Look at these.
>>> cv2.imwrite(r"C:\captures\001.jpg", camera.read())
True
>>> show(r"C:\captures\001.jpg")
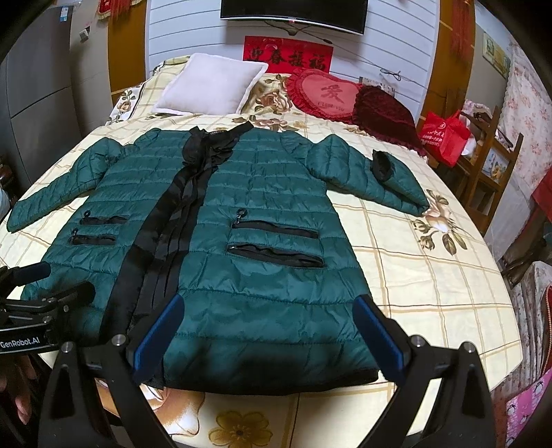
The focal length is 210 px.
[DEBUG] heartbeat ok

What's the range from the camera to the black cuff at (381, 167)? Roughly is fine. About 38 cm.
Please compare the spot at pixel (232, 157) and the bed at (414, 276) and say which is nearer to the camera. Looks like the bed at (414, 276).
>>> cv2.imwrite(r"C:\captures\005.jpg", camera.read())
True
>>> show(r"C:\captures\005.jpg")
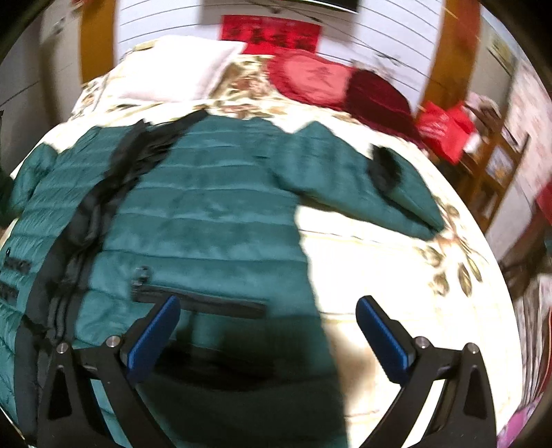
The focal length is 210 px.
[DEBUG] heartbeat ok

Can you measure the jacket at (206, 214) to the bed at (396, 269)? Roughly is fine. Close to 22 cm.
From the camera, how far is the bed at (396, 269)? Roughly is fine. 21 cm or so.
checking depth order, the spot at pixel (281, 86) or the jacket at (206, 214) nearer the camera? The jacket at (206, 214), I think.
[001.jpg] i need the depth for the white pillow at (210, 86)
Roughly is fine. The depth is 69 cm.
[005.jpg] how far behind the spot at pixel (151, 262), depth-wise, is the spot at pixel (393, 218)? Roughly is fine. I'd say 9 cm.
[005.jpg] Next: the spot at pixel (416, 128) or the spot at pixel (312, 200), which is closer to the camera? It's the spot at pixel (312, 200).
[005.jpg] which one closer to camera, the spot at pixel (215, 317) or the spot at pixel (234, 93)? The spot at pixel (215, 317) is the nearer one.
